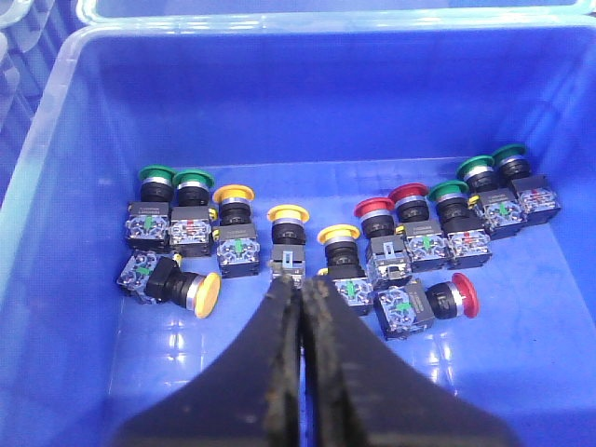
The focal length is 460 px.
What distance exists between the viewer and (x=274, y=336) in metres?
0.08

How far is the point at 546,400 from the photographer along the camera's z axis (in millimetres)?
353

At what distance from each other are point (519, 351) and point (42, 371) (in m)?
0.34

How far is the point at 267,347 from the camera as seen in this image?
0.262 feet

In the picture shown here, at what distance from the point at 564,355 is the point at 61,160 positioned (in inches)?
15.91

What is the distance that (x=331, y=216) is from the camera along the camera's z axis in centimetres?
44.1

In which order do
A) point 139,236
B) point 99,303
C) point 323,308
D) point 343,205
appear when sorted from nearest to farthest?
point 323,308
point 99,303
point 139,236
point 343,205

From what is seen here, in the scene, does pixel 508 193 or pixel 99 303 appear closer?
pixel 99 303

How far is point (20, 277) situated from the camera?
24.2 centimetres

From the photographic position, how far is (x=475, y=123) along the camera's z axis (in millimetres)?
447

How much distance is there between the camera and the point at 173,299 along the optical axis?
0.37m

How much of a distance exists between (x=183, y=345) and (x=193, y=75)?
218 millimetres

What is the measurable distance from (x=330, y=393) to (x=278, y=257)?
1.002 ft

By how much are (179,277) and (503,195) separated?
11.79 inches

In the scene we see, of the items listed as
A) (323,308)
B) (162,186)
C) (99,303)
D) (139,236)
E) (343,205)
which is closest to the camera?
(323,308)

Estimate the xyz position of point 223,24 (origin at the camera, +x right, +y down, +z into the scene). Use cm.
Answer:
(-5.7, -13.5, 34.9)

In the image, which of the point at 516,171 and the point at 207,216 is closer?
the point at 207,216

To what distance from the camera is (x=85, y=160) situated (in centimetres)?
32.9

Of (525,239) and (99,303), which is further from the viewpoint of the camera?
(525,239)

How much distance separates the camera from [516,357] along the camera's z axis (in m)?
0.37

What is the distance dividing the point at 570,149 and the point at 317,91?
231 mm

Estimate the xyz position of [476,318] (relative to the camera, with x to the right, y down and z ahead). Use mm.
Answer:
(150, 97, 388)

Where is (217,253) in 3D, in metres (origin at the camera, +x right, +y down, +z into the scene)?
(-0.069, 0.043, 0.389)
